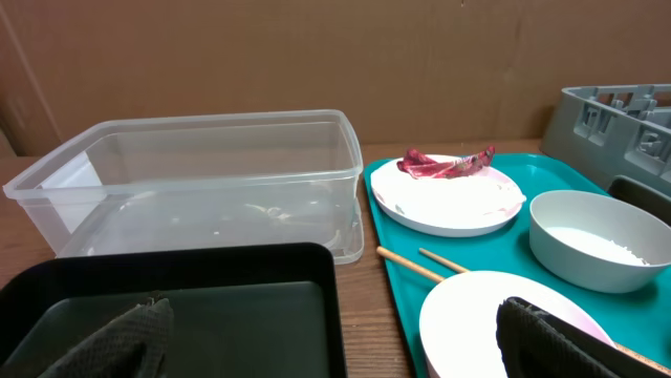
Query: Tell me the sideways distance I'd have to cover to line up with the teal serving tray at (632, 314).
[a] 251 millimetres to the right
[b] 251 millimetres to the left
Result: a
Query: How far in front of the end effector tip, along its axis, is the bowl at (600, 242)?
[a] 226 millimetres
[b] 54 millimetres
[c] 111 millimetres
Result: a
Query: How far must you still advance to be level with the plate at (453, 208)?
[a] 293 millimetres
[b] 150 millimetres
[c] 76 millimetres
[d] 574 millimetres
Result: a
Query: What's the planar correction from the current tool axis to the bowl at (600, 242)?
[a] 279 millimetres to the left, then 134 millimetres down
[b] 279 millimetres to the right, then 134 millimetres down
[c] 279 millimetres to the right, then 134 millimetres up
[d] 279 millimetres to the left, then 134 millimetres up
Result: b
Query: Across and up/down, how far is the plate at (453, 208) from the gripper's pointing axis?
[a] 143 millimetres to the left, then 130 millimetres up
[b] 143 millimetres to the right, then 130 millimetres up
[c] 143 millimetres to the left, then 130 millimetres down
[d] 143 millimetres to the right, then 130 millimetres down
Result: d
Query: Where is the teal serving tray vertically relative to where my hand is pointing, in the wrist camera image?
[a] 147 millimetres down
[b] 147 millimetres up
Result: a
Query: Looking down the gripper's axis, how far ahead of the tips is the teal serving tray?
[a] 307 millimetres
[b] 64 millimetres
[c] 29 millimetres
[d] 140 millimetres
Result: d
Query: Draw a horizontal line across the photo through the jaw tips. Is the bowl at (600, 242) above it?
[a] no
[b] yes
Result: b
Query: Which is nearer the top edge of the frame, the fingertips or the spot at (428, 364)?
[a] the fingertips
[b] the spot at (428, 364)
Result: a
